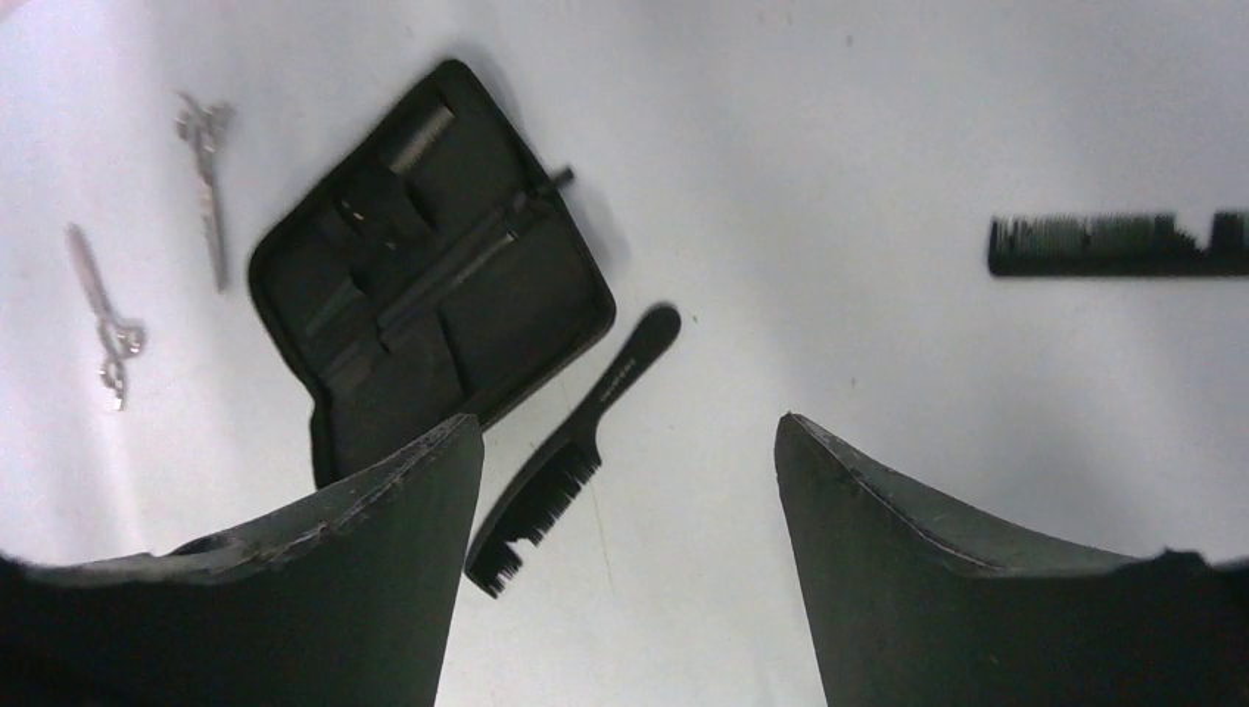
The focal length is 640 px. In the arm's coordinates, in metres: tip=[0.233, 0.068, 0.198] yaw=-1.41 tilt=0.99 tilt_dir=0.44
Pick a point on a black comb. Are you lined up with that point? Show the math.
Black comb: at (535, 500)
Spot straight below the gripper: (773, 406)
Offset right in the image ≈ -0.138 m
Offset up in the image ≈ -0.057 m
Image right, in the arm's axes = (cos(yaw), sin(yaw)) = (cos(-1.41), sin(-1.41)) = (0.160, -0.987)
Image up, in the arm's axes = (-sin(yaw), cos(yaw)) = (0.987, 0.160)
Move = offset right × image right + offset up × image up = -0.138 × (0.160, -0.987) + (-0.057) × (0.987, 0.160) = (-0.078, 0.127) m
Target = tip + move = (0.233, 0.068) + (-0.078, 0.127) = (0.155, 0.195) m
Length of the move = √((-0.078)² + 0.127²) = 0.149 m
Lined up (within 0.02 m)? 0.149 ≥ 0.02, so no
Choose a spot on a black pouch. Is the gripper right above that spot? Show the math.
Black pouch: at (430, 295)
Spot straight below the gripper: (773, 406)
Offset right in the image ≈ -0.204 m
Offset up in the image ≈ 0.066 m
Image right, in the arm's axes = (cos(yaw), sin(yaw)) = (cos(-1.41), sin(-1.41)) = (0.160, -0.987)
Image up, in the arm's axes = (-sin(yaw), cos(yaw)) = (0.987, 0.160)
Move = offset right × image right + offset up × image up = -0.204 × (0.160, -0.987) + 0.066 × (0.987, 0.160) = (0.033, 0.212) m
Target = tip + move = (0.233, 0.068) + (0.033, 0.212) = (0.266, 0.280) m
Length of the move = √(0.033² + 0.212²) = 0.215 m
Lined up (within 0.02 m)? 0.215 ≥ 0.02, so no
